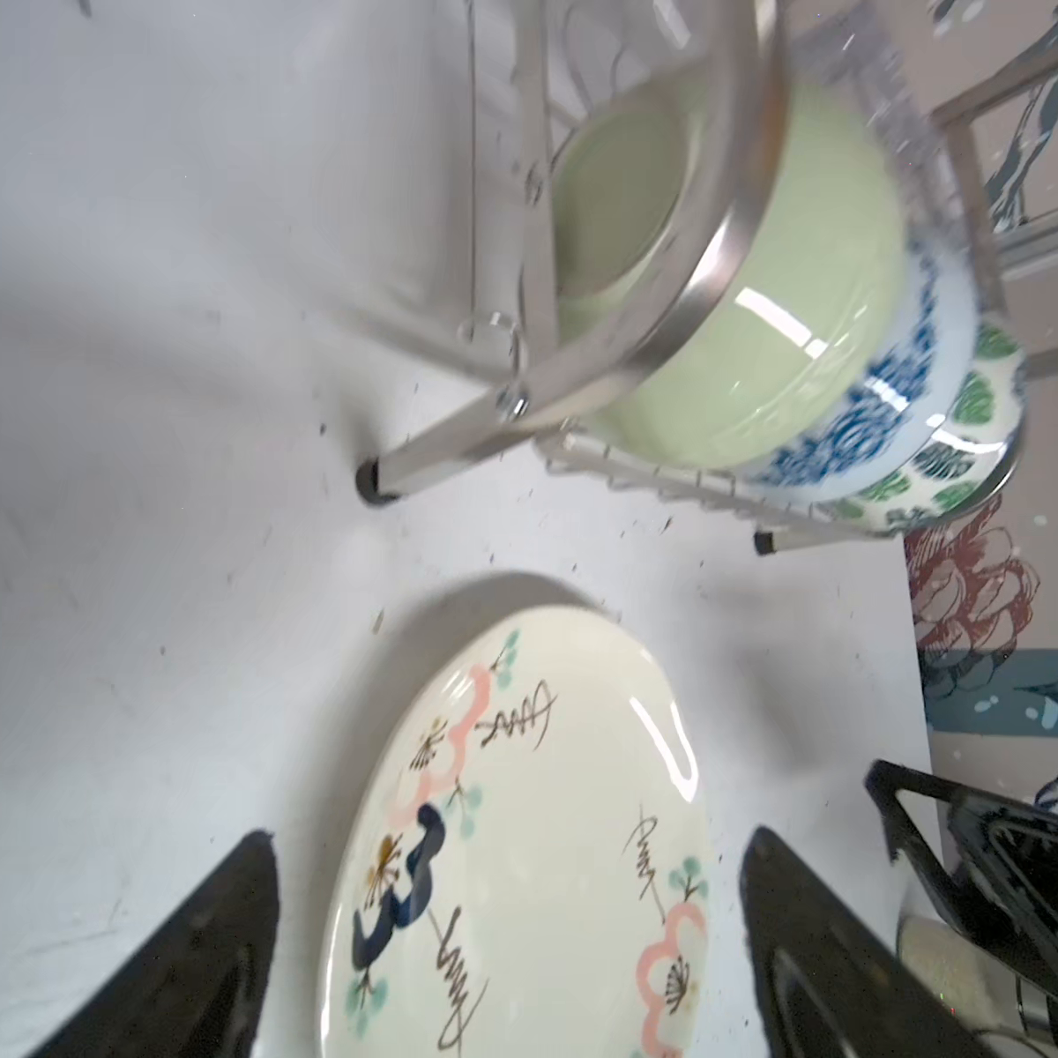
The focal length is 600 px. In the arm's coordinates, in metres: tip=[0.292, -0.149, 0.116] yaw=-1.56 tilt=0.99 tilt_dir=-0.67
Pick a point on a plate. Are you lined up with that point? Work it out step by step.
Plate: pixel (518, 920)
Going straight down, the gripper lands at: (240, 779)
Error right in the picture ~ 0.101 m
Error up in the picture ~ -0.055 m
Picture right, in the arm's axes = (cos(yaw), sin(yaw)) = (cos(-1.56), sin(-1.56)) = (0.011, -1.000)
Picture up, in the arm's axes = (-sin(yaw), cos(yaw)) = (1.000, 0.011)
Move = error right * picture right + error up * picture up = 0.101 * (0.011, -1.000) + (-0.055) * (1.000, 0.011) = (-0.054, -0.102) m
New position = tip + move = (0.292, -0.149) + (-0.054, -0.102) = (0.238, -0.251) m
Length of the move = sqrt((-0.054)**2 + (-0.102)**2) = 0.115 m
Lined up (within 0.02 m)? 0.115 >= 0.02, so no
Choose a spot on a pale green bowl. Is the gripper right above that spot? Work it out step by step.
Pale green bowl: pixel (783, 346)
Going straight down, the gripper lands at: (240, 779)
Error right in the picture ~ 0.074 m
Error up in the picture ~ 0.100 m
Picture right, in the arm's axes = (cos(yaw), sin(yaw)) = (cos(-1.56), sin(-1.56)) = (0.011, -1.000)
Picture up, in the arm's axes = (-sin(yaw), cos(yaw)) = (1.000, 0.011)
Move = error right * picture right + error up * picture up = 0.074 * (0.011, -1.000) + 0.100 * (1.000, 0.011) = (0.101, -0.073) m
New position = tip + move = (0.292, -0.149) + (0.101, -0.073) = (0.393, -0.222) m
Length of the move = sqrt(0.101**2 + (-0.073)**2) = 0.125 m
Lined up (within 0.02 m)? 0.125 >= 0.02, so no
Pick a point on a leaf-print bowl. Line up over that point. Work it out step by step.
Leaf-print bowl: pixel (959, 468)
Going straight down, the gripper lands at: (240, 779)
Error right in the picture ~ 0.264 m
Error up in the picture ~ 0.111 m
Picture right, in the arm's axes = (cos(yaw), sin(yaw)) = (cos(-1.56), sin(-1.56)) = (0.011, -1.000)
Picture up, in the arm's axes = (-sin(yaw), cos(yaw)) = (1.000, 0.011)
Move = error right * picture right + error up * picture up = 0.264 * (0.011, -1.000) + 0.111 * (1.000, 0.011) = (0.114, -0.263) m
New position = tip + move = (0.292, -0.149) + (0.114, -0.263) = (0.406, -0.412) m
Length of the move = sqrt(0.114**2 + (-0.263)**2) = 0.287 m
Lined up before the move (within 0.02 m)? 0.287 >= 0.02, so no
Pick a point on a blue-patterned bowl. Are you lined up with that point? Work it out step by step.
Blue-patterned bowl: pixel (882, 420)
Going straight down, the gripper lands at: (240, 779)
Error right in the picture ~ 0.165 m
Error up in the picture ~ 0.107 m
Picture right, in the arm's axes = (cos(yaw), sin(yaw)) = (cos(-1.56), sin(-1.56)) = (0.011, -1.000)
Picture up, in the arm's axes = (-sin(yaw), cos(yaw)) = (1.000, 0.011)
Move = error right * picture right + error up * picture up = 0.165 * (0.011, -1.000) + 0.107 * (1.000, 0.011) = (0.109, -0.164) m
New position = tip + move = (0.292, -0.149) + (0.109, -0.164) = (0.401, -0.313) m
Length of the move = sqrt(0.109**2 + (-0.164)**2) = 0.197 m
Lined up (within 0.02 m)? 0.197 >= 0.02, so no
